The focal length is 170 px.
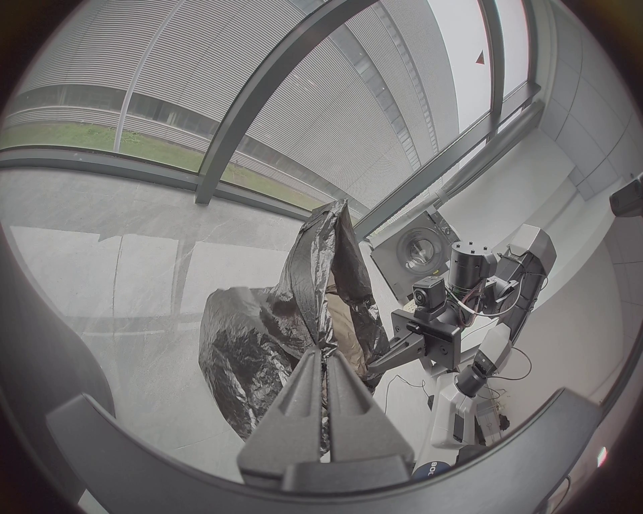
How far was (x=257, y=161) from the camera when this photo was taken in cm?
78.0

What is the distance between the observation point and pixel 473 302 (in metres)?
0.18

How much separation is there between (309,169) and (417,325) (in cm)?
99.9

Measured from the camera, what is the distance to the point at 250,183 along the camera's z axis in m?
0.88

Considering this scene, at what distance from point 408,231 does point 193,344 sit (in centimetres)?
174.9

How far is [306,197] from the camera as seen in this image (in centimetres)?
115.9

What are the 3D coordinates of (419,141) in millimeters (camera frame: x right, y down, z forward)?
(740, -878, 1051)

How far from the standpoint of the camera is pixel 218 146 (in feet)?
1.70

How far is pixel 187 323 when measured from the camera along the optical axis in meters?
0.40

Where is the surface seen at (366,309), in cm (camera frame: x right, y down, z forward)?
(4.3, 5.0, 16.2)

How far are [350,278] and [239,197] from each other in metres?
0.90

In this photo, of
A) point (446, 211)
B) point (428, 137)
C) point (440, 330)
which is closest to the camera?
point (440, 330)

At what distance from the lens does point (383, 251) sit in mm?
1732

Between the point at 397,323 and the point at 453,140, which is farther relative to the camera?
the point at 453,140

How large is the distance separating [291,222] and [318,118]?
63.6 centimetres

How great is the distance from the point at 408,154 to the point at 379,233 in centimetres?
91.1

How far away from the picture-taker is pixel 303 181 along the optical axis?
1025 millimetres

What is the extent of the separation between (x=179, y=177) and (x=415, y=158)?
161.0cm

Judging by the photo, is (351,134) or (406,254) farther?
(406,254)

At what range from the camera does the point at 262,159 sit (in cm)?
78.0

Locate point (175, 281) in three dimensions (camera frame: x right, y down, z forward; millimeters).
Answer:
(-451, 74, 433)

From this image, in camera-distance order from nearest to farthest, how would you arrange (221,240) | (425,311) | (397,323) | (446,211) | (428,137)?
(425,311) < (397,323) < (221,240) < (428,137) < (446,211)

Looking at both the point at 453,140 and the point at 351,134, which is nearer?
the point at 351,134
